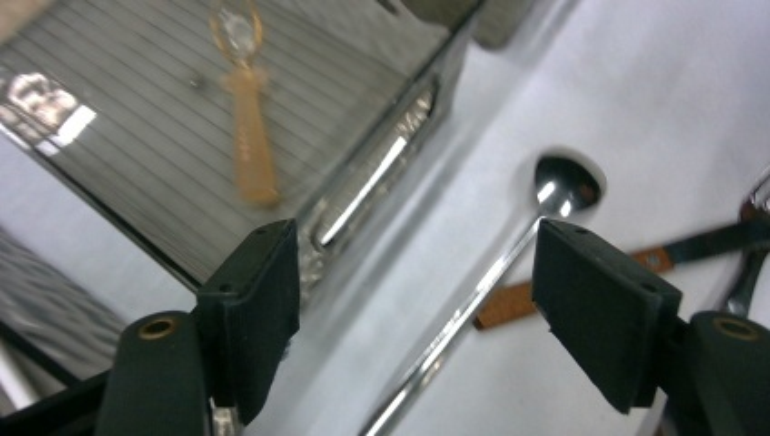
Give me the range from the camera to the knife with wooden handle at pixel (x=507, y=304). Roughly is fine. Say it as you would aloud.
seven inches
